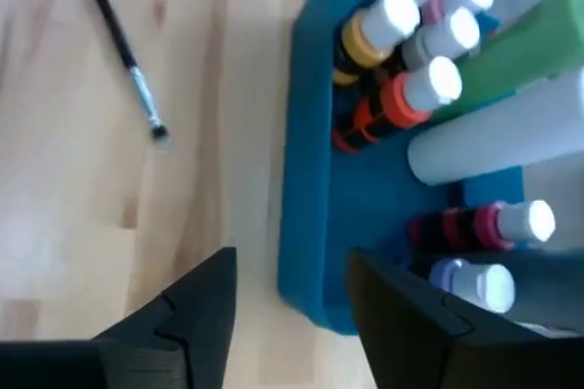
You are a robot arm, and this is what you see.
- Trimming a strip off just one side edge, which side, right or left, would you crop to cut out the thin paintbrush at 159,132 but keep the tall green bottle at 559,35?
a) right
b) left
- b)
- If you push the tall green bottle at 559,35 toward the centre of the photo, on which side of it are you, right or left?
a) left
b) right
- b)
